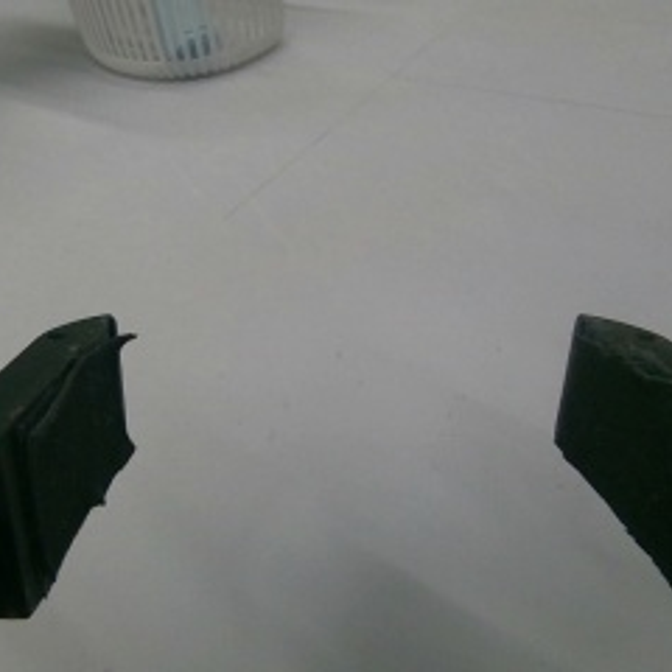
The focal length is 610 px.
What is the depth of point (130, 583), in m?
0.139
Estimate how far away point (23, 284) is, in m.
0.221
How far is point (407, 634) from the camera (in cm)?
12.5
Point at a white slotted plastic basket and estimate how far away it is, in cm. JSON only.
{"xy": [152, 37], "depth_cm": 30.9}
